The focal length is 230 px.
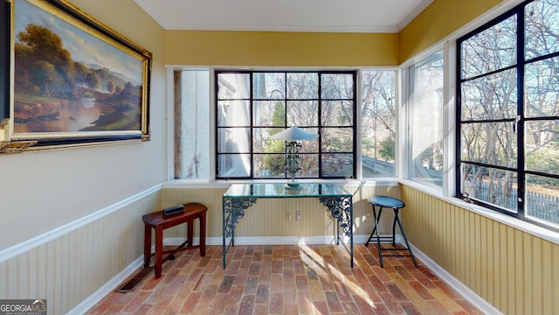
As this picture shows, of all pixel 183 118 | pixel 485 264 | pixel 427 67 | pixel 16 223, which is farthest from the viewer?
pixel 183 118

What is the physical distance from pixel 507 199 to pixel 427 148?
39.6 inches

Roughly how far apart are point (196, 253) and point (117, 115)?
181 cm

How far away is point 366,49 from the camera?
10.2 feet

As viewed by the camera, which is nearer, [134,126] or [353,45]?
[134,126]

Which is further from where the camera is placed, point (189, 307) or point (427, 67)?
point (427, 67)

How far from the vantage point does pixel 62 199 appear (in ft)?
5.57

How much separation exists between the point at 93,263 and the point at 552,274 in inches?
132

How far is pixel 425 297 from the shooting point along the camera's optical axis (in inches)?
81.4

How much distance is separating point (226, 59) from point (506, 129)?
9.71ft

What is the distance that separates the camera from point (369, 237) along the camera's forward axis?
3041 mm

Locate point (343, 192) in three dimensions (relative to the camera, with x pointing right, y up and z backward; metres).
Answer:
(0.71, -0.39, -2.56)

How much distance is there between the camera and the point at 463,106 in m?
2.22

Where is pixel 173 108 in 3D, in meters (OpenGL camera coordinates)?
(-1.43, 0.66, -3.13)

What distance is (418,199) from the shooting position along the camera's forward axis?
2732 mm

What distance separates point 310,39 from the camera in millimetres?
3076

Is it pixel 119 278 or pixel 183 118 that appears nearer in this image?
pixel 119 278

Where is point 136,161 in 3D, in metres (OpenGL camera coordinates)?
(-1.54, -0.04, -2.51)

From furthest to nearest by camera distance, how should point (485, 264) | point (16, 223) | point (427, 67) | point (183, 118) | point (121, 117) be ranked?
point (183, 118) > point (427, 67) > point (121, 117) > point (485, 264) > point (16, 223)

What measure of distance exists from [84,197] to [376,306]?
8.48 feet

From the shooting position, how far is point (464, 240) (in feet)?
6.85

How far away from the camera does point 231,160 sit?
3.25 metres

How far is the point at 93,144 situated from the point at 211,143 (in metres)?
1.39
